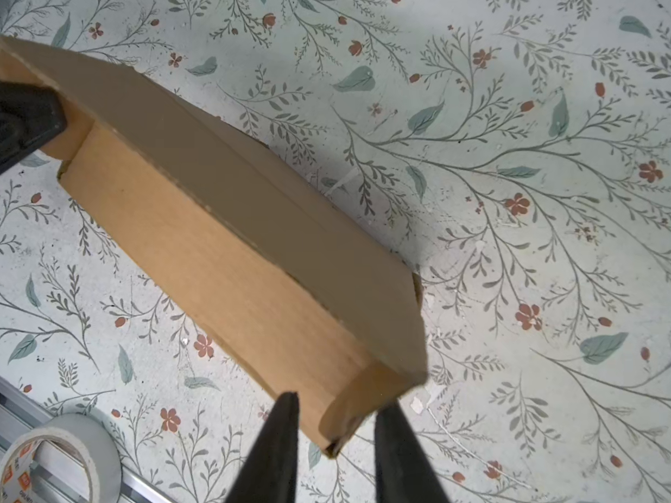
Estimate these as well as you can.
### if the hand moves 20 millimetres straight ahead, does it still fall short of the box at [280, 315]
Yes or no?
yes

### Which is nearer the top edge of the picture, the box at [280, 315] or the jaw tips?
the box at [280, 315]

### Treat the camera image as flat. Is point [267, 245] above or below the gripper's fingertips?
above

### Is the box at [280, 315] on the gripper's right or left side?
left

